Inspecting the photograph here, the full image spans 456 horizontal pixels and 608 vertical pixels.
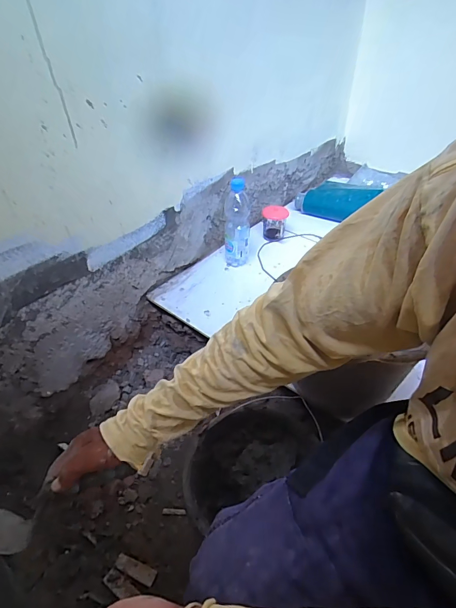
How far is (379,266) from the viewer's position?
0.275 meters

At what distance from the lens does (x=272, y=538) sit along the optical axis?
376mm

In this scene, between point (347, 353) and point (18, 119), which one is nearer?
point (347, 353)

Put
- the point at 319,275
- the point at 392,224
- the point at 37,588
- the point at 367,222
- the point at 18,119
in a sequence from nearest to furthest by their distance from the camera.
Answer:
the point at 392,224, the point at 367,222, the point at 319,275, the point at 18,119, the point at 37,588

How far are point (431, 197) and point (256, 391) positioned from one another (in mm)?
281

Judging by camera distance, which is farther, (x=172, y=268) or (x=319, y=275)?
(x=172, y=268)

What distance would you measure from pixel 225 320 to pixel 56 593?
57.9 centimetres

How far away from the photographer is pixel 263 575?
35.1cm

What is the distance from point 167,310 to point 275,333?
0.561 m

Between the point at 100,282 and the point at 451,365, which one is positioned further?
the point at 100,282

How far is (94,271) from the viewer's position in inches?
29.94

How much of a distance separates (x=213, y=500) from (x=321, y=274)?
0.530 metres

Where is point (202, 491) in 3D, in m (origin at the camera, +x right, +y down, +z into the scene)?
(-0.046, 0.345, 0.666)

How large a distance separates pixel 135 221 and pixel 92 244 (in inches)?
4.45

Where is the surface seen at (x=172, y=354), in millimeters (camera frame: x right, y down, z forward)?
(-149, 136, 969)

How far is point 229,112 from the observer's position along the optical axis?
1019mm

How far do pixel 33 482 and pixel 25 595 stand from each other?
0.603 feet

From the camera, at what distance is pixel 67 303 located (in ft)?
2.444

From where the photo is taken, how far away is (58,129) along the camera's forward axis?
0.594 metres

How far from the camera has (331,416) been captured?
659mm

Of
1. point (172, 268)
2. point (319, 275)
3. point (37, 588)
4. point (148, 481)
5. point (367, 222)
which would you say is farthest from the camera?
point (172, 268)

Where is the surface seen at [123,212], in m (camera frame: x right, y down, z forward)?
(-0.220, -0.194, 0.763)

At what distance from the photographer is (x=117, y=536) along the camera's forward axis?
0.662m
